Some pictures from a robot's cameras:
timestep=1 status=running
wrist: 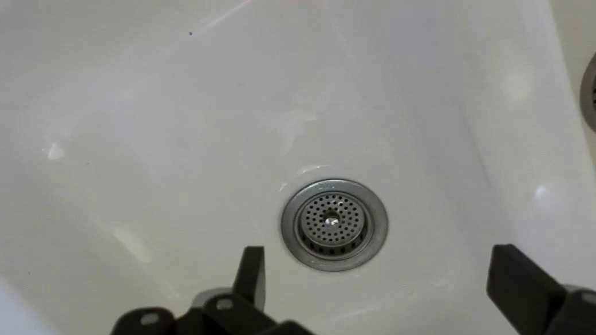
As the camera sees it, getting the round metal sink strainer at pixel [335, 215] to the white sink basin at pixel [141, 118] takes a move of 18.7cm left, 9.3cm up and 4.8cm back.
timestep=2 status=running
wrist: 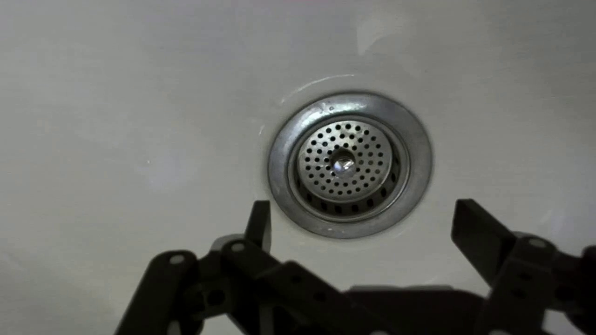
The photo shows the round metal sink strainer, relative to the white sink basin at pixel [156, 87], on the right.
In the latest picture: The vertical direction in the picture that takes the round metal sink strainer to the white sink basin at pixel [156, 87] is up.
